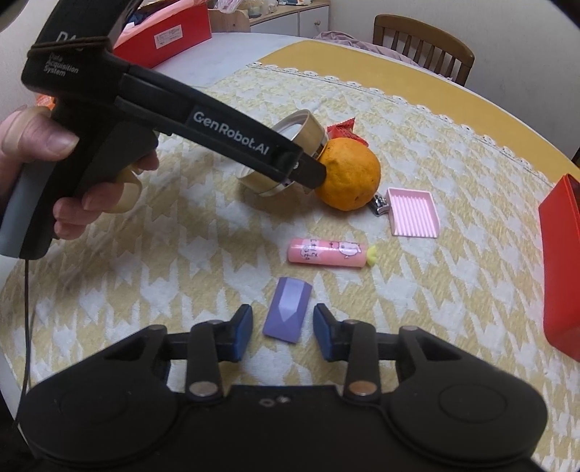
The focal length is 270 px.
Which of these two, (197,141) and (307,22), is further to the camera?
(307,22)

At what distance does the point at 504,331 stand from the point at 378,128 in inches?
9.70

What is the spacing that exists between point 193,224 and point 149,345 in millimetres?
148

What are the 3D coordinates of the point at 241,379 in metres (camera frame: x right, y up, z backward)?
(-0.026, -0.080, -0.151)

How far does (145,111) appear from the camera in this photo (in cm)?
8.4

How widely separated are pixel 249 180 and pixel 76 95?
130 millimetres

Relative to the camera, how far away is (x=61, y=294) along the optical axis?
17.8 cm

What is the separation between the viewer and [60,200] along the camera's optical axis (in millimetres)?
110

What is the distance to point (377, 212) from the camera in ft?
0.682

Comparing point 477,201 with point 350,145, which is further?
point 477,201

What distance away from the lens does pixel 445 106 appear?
1.029 feet

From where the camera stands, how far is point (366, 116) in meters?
0.289

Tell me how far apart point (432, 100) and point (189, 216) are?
38.0 cm

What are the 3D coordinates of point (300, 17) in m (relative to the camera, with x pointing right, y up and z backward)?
(0.056, 0.802, -0.682)

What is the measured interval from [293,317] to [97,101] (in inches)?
6.07

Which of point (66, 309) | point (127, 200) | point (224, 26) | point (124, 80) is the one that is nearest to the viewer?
point (124, 80)

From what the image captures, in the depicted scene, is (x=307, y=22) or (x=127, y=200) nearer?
(x=127, y=200)

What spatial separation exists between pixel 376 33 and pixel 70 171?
1.214m

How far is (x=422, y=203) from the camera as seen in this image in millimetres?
214

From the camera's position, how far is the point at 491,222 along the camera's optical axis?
206 mm

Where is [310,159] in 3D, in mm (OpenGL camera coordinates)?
(16, 55, -163)

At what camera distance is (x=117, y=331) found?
0.164m

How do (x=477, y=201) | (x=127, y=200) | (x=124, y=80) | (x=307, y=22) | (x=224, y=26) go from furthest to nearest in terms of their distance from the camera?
(x=307, y=22)
(x=224, y=26)
(x=477, y=201)
(x=127, y=200)
(x=124, y=80)
